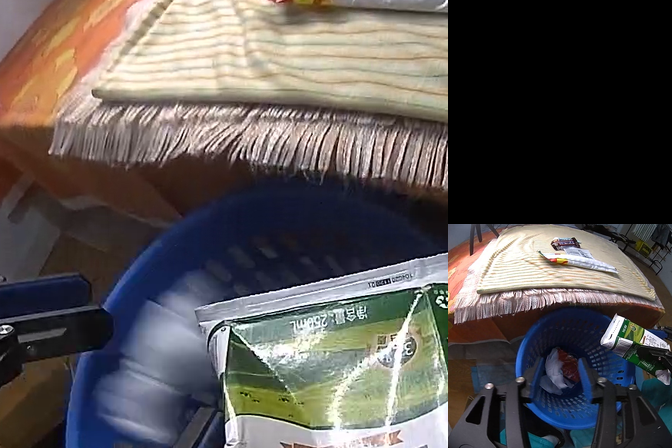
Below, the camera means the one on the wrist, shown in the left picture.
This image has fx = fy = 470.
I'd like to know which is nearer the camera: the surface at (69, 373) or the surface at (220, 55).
the surface at (220, 55)
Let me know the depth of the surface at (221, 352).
~13.4 cm
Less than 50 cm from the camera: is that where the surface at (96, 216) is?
no
